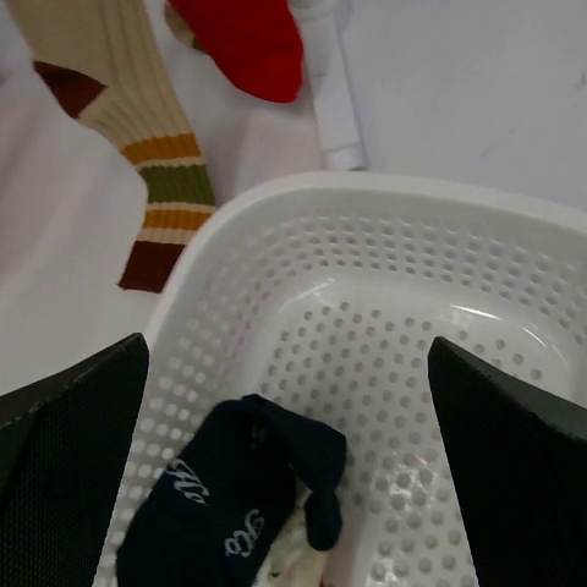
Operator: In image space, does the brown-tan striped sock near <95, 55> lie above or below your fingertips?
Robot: In the picture, the brown-tan striped sock near <95, 55> is above the fingertips.
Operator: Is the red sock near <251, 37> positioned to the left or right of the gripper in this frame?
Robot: Left.
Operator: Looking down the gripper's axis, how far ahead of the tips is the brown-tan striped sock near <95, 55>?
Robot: 20 centimetres.
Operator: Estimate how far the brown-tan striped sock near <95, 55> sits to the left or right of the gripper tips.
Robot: Roughly 11 centimetres to the left for the brown-tan striped sock near <95, 55>.
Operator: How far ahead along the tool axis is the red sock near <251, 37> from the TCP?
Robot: Approx. 25 centimetres.
